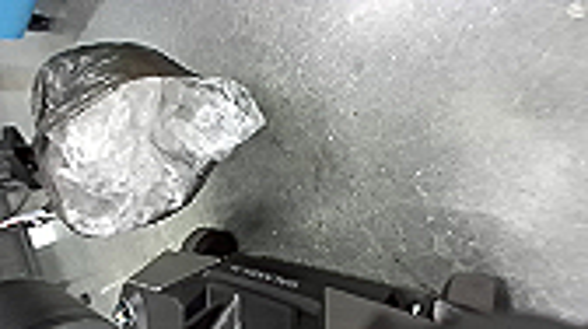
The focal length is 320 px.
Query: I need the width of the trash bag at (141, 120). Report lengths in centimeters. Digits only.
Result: 29.4
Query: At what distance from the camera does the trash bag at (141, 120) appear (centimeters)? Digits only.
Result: 43.2
